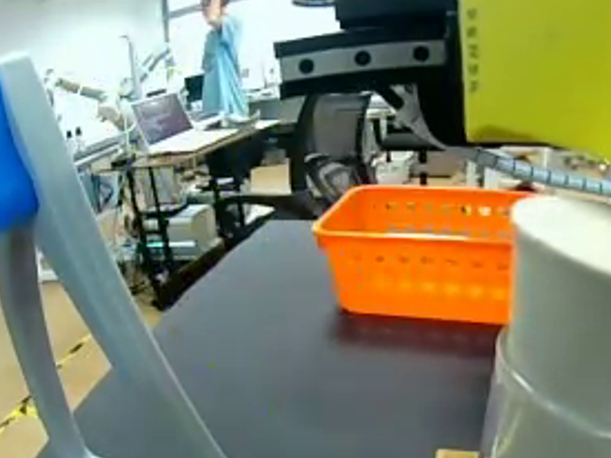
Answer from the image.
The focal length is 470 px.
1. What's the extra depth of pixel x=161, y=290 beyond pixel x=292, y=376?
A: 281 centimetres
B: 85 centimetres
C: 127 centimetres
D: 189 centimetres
D
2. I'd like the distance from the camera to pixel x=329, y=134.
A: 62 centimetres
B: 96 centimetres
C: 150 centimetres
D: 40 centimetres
C
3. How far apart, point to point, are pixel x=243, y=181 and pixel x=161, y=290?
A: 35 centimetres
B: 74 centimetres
B
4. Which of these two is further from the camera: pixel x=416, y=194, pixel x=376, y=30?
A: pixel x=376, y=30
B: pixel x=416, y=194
B
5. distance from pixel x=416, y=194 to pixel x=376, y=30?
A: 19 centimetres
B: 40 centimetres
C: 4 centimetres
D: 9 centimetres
B
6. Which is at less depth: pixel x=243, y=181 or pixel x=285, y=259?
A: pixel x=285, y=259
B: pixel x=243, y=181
A
